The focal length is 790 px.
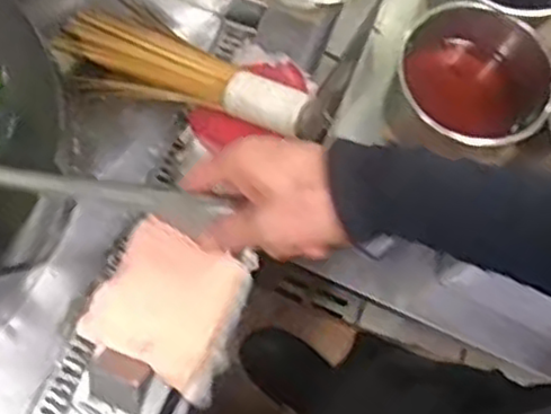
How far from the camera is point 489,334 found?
1340 millimetres

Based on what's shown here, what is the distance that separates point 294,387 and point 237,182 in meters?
1.018

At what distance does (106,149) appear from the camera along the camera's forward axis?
875 millimetres

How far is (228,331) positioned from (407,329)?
0.788 metres

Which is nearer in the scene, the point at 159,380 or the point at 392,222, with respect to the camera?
the point at 392,222

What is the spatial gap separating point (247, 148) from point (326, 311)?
1.066 metres

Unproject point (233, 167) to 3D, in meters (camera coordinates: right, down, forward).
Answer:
(-0.029, -0.027, 0.536)

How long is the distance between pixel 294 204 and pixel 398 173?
0.072m

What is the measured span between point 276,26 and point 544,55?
0.285 metres

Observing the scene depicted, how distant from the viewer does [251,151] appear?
530 millimetres

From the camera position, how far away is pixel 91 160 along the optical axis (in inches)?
34.30

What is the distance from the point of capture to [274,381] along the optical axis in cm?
149.9

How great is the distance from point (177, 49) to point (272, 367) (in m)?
0.828

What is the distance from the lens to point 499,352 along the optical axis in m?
1.362

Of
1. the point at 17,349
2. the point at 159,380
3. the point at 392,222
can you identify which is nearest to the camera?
the point at 392,222

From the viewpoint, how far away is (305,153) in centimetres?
51.8

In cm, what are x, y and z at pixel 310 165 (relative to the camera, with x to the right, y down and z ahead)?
(2.2, -2.8, 51.4)

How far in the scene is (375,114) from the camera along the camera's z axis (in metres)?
0.880

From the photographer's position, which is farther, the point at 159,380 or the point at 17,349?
the point at 17,349

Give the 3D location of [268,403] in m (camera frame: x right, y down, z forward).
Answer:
(-0.017, 0.357, 1.498)

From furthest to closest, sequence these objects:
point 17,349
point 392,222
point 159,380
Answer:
point 17,349
point 159,380
point 392,222

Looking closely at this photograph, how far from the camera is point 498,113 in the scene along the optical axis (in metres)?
0.930
